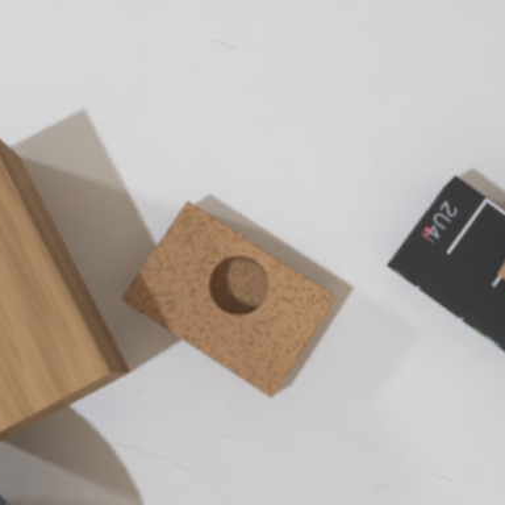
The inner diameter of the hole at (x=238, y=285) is 0.02m.
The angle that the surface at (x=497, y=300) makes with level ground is 0°.
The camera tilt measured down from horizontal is 84°.
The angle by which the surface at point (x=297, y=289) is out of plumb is 90°.
